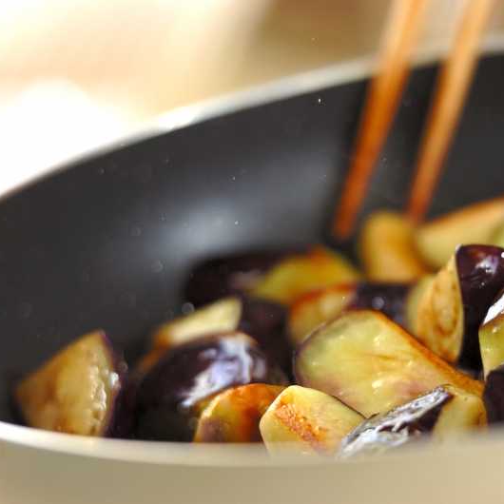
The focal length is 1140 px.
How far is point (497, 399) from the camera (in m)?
0.232
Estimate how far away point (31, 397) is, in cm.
31.0
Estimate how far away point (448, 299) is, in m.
0.292
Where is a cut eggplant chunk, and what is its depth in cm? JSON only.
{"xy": [372, 363], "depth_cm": 27.8}
